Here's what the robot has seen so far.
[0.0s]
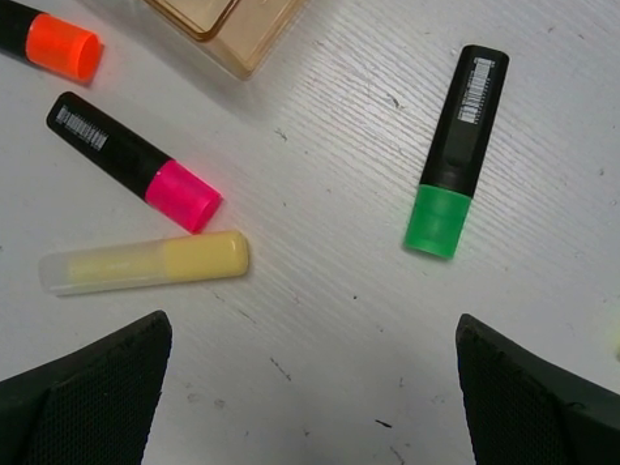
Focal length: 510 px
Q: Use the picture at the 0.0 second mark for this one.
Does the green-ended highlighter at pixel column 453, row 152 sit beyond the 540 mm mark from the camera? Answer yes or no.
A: no
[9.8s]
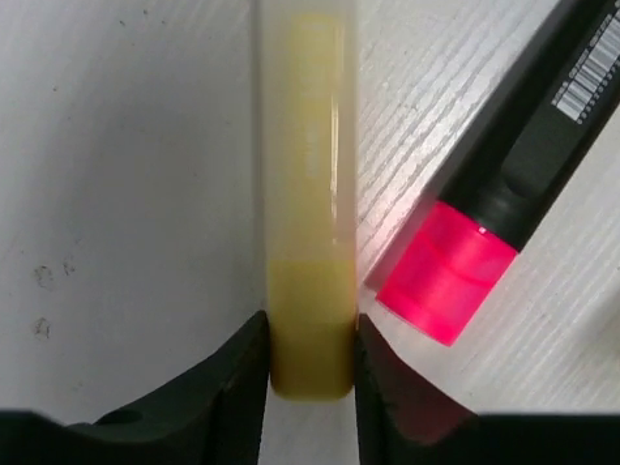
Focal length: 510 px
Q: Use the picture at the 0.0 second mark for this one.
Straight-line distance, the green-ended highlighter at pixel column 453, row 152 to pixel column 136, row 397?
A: My estimate is 187 mm.
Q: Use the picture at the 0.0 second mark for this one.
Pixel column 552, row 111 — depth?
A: About 255 mm from the camera.
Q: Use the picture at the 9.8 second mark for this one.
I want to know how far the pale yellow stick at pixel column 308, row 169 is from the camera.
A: It's 129 mm away.
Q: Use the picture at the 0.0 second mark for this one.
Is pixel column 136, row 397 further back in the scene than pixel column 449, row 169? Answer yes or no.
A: no
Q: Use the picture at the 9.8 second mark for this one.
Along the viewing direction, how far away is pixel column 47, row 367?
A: Estimated at 149 mm.
